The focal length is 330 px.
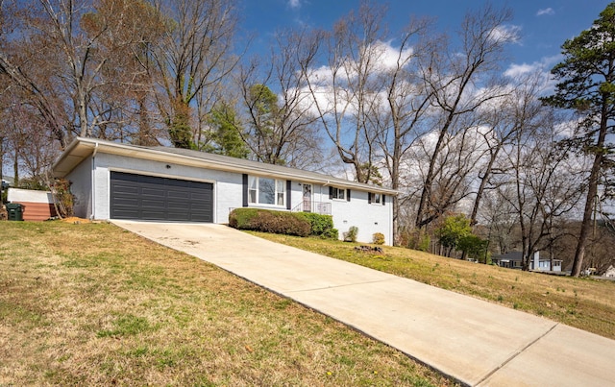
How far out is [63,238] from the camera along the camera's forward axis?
780 centimetres

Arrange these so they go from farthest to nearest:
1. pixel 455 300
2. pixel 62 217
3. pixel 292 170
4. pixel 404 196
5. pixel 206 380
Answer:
1. pixel 404 196
2. pixel 292 170
3. pixel 62 217
4. pixel 455 300
5. pixel 206 380

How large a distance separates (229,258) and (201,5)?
2378cm

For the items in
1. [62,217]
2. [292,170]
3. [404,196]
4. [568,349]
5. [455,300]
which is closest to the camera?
[568,349]

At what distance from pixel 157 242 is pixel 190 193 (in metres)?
5.40

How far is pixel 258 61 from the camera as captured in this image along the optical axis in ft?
90.9

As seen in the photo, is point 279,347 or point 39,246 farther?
point 39,246

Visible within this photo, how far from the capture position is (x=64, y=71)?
708 inches

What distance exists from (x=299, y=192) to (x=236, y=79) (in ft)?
51.5

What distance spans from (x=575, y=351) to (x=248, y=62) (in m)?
28.3

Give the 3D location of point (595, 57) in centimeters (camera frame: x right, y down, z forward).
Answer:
(1559, -739, 1778)

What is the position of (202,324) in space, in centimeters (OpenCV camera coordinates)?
(-116, 145, 363)

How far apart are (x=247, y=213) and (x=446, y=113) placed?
838 inches

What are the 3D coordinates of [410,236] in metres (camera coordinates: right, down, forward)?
(8.10, 3.39, 25.72)

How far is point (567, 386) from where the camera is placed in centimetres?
299

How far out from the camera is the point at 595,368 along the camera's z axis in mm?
3457

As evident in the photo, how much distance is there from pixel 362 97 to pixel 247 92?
10.1 meters

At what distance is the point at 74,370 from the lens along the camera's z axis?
255 centimetres

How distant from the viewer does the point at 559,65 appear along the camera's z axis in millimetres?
19078

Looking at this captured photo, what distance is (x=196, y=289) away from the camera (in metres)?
4.91

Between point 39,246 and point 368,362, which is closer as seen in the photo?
point 368,362

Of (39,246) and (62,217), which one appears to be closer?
(39,246)

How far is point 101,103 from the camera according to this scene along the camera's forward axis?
71.5 feet
